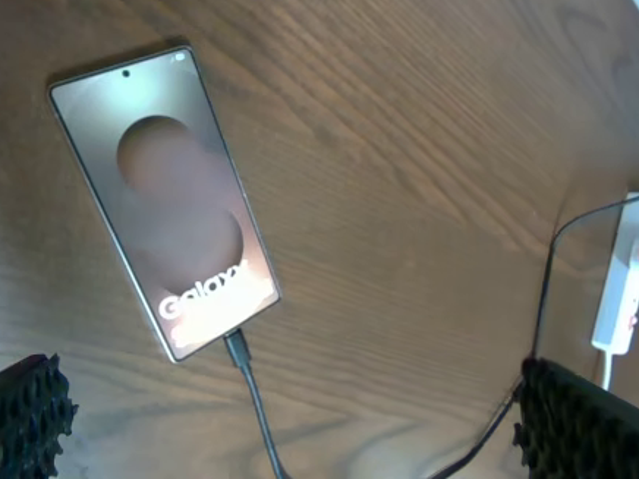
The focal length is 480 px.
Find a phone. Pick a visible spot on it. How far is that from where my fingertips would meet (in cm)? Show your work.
Where the fingertips would meet: at (296, 385), depth ≈ 9.5 cm
Phone: at (132, 107), depth ≈ 24.1 cm
Ahead = object depth - fingertip depth = 24.1 - 9.5 = 14.6 cm
Right of the fingertips ≈ -8.5 cm
Down from the fingertips ≈ -8.9 cm
Straight-line distance = √(ahead² + right² + down²) = √(14.6² + (-8.5)² + (-8.9)²) = 19.1 cm
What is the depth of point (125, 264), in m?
0.251
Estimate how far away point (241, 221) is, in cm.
28.3
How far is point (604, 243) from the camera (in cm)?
58.7
